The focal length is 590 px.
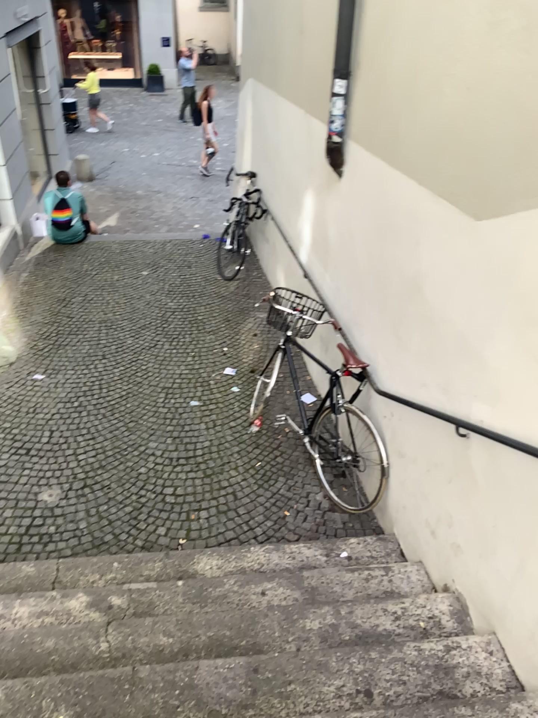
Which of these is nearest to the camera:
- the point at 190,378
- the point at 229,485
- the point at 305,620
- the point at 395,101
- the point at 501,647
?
the point at 501,647

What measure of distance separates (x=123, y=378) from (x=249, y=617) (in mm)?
2788

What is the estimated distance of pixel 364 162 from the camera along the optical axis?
145 inches

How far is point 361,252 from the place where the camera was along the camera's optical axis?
386 centimetres

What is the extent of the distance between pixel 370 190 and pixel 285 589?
91.3 inches

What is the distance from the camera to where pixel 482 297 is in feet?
7.86

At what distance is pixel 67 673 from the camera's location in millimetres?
2170

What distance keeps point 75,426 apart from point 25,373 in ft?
3.02

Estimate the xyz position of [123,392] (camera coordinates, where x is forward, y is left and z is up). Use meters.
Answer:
(4.77, 1.16, -0.33)

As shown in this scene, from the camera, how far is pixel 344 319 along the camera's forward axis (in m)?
4.32

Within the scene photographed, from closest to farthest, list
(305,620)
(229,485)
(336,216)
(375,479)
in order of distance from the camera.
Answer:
(305,620) < (375,479) < (229,485) < (336,216)

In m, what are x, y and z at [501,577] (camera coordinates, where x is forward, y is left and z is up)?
(2.32, -0.91, -0.88)

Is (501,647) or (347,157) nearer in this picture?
(501,647)

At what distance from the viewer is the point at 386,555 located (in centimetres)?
312

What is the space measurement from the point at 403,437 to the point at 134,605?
1.62 meters

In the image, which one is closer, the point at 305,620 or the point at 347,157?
the point at 305,620

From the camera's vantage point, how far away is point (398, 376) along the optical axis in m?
3.32

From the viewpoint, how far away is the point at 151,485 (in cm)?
388

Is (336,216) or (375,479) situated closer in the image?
(375,479)

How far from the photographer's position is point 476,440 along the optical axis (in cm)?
248

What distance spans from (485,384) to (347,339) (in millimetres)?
1897

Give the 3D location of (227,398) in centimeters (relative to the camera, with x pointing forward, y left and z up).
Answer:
(475, 33, -38)

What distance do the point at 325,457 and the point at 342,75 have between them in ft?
8.32
